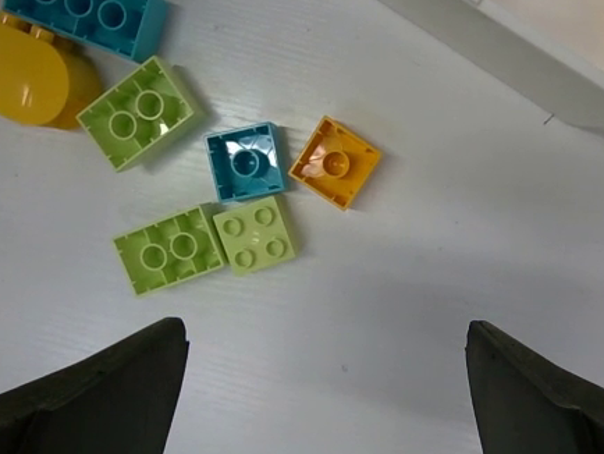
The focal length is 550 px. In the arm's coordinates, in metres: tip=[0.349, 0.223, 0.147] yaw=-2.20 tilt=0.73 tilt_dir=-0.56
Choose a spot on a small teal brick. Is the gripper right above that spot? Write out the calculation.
Small teal brick: pixel (86, 4)
Where the gripper would land: (352, 264)
Gap right in the image ≈ -0.120 m
Gap up in the image ≈ 0.123 m
Image right, in the arm's axes = (cos(yaw), sin(yaw)) = (cos(-2.20), sin(-2.20)) = (-0.589, -0.808)
Image up, in the arm's axes = (-sin(yaw), cos(yaw)) = (0.808, -0.589)
Move = gap right × image right + gap up × image up = -0.120 × (-0.589, -0.808) + 0.123 × (0.808, -0.589) = (0.170, 0.025) m
Target = tip + move = (0.349, 0.223) + (0.170, 0.025) = (0.519, 0.248) m
Length of the move = √(0.170² + 0.025²) = 0.172 m
Lined up (within 0.02 m)? 0.172 ≥ 0.02, so no
